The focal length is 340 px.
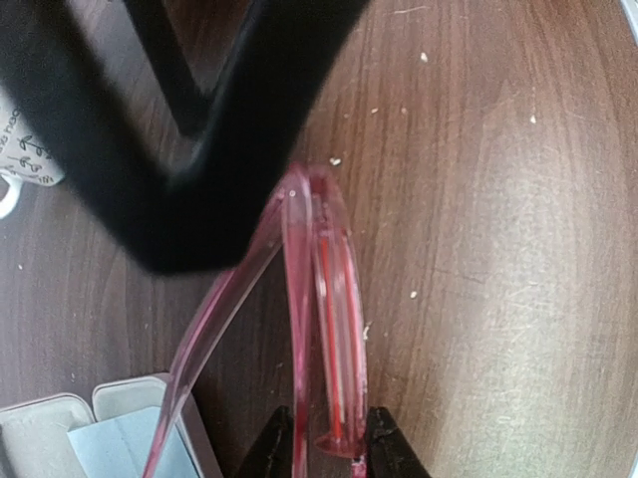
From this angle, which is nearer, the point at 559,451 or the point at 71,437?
the point at 559,451

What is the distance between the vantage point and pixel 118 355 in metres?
0.156

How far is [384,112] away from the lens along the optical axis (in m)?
0.131

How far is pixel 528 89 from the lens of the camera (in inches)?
4.56

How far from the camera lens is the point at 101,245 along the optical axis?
0.547 ft

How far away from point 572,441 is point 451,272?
92 mm

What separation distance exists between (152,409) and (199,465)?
1.49 inches

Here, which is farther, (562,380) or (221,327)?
(221,327)

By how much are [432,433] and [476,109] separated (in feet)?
0.433

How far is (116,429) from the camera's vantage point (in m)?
0.138

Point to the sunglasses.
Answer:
(333, 299)

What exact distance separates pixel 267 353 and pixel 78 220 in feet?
0.510

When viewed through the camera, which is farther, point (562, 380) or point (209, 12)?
point (209, 12)

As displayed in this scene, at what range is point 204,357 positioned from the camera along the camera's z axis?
5.63 inches

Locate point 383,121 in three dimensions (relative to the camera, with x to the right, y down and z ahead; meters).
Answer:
(0.023, -0.053, 0.131)

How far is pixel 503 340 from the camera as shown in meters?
0.111

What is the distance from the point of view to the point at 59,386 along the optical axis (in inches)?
6.75

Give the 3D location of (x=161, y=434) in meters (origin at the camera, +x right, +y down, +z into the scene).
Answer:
(-0.085, 0.095, 0.140)
